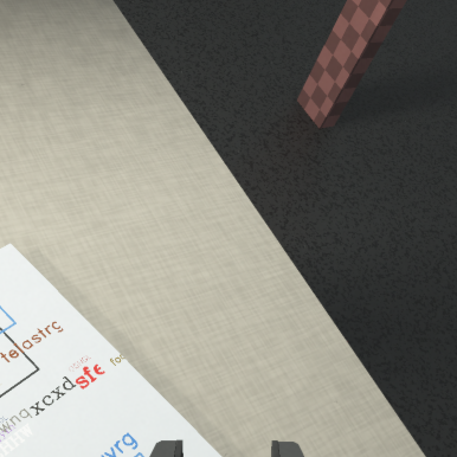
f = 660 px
In the comparison of point x=146, y=159 and the book, the gripper's nearest is the book.
